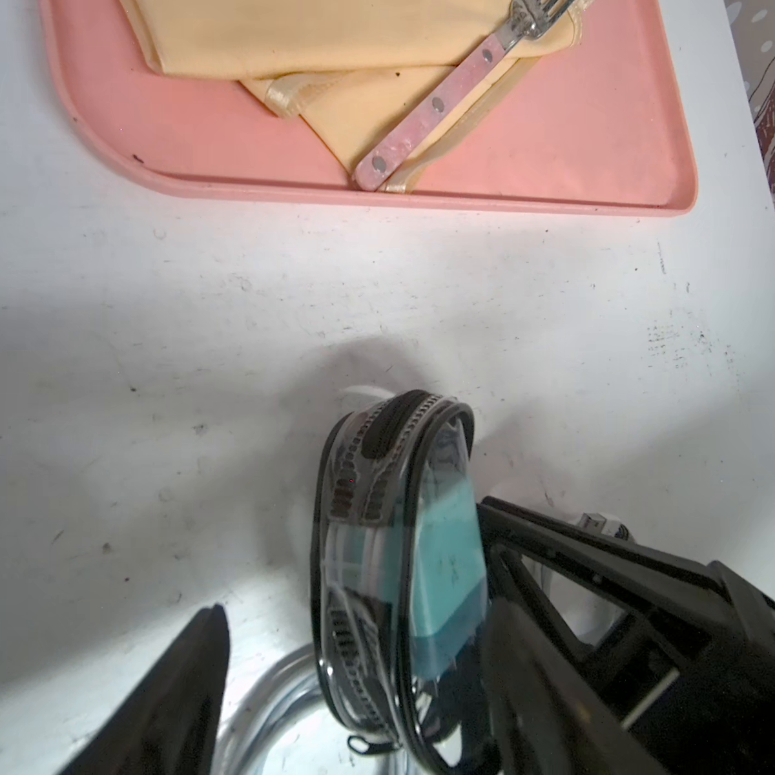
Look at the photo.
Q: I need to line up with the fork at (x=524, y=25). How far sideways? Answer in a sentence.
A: The arm's lateral step to align the jaws with the fork at (x=524, y=25) is 3.6 in right.
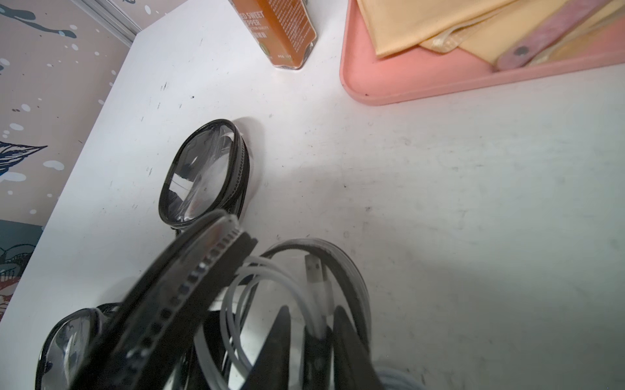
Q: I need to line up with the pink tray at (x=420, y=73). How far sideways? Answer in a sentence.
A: The arm's lateral step to align the jaws with the pink tray at (x=420, y=73) is 3.0 in right.
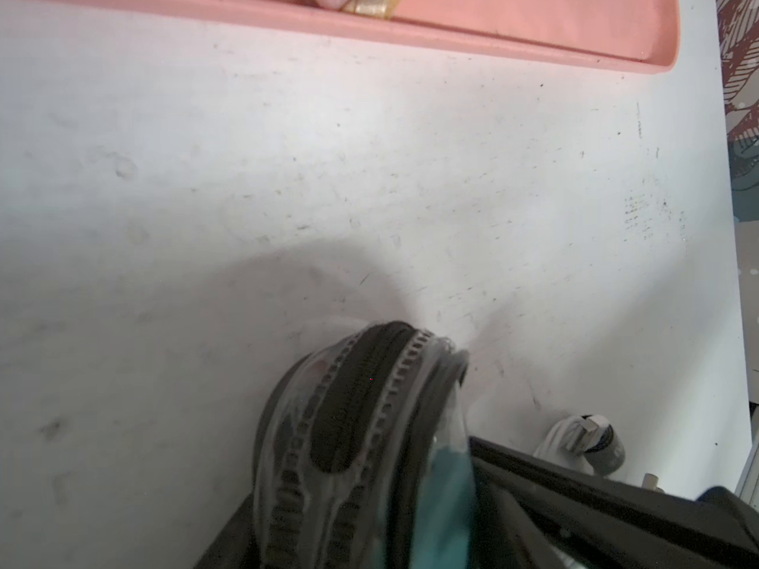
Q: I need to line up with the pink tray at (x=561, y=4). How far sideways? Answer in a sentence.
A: The arm's lateral step to align the jaws with the pink tray at (x=561, y=4) is 3.5 in right.
